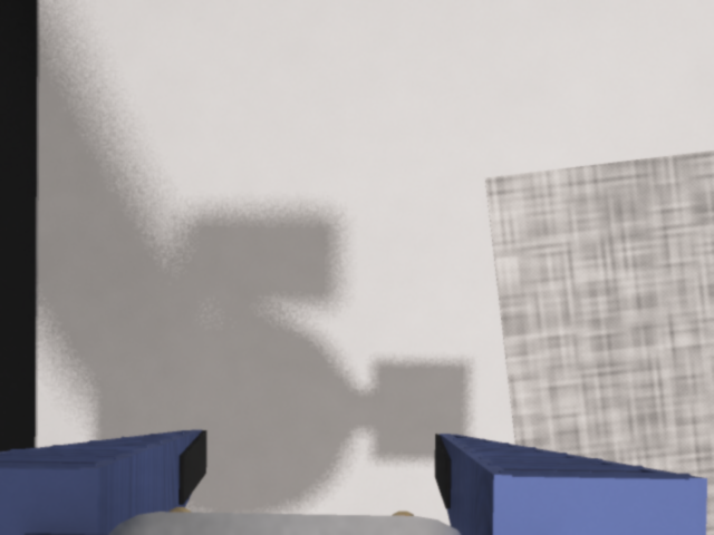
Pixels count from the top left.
(1) what depth is point (326, 390) at
(Unit: centimetres)
Solution: 22.7 cm
(2) what depth is point (269, 187) at
(Unit: centimetres)
Solution: 22.6 cm
(3) what depth is point (608, 268) at
(Unit: centimetres)
Solution: 22.4 cm
(4) what depth is point (562, 7) at
(Unit: centimetres)
Solution: 22.2 cm
(5) what depth is point (309, 297) at
(Unit: centimetres)
Solution: 22.7 cm
